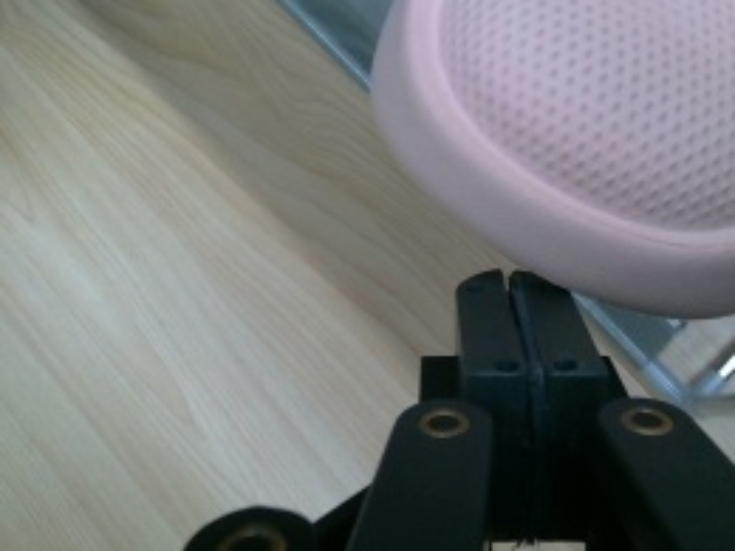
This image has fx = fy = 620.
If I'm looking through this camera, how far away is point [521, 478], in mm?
about 82 millimeters
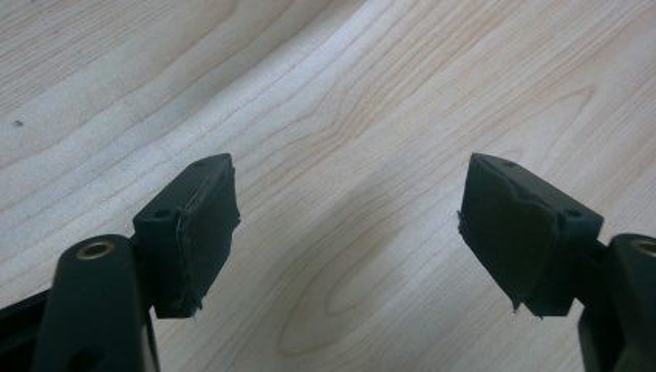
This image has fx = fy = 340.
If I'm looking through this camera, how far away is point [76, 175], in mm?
about 120 millimeters
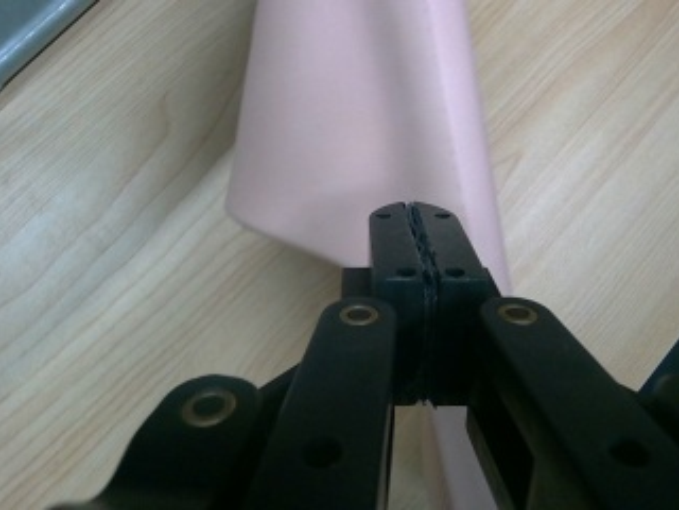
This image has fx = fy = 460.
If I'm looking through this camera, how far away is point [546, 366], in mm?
about 63 millimeters
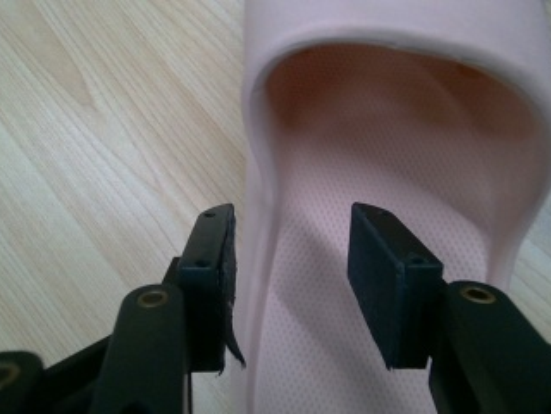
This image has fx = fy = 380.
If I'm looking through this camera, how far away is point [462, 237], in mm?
about 125 millimeters
